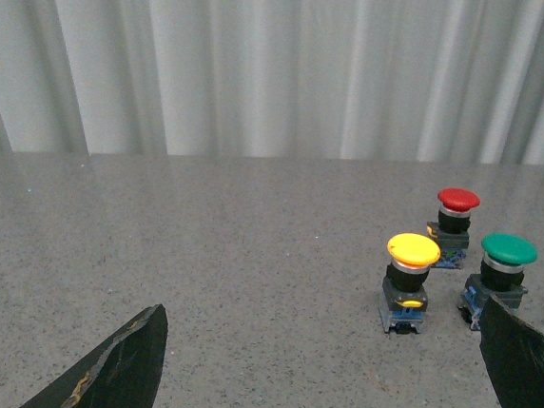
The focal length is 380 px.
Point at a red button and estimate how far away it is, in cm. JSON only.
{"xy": [458, 200], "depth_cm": 35.1}
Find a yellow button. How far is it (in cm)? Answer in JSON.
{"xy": [412, 249], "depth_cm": 27.8}
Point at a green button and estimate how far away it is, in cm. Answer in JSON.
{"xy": [509, 249], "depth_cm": 27.5}
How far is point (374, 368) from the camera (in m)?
0.27
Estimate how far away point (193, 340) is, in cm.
29.4
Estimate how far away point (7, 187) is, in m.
0.56
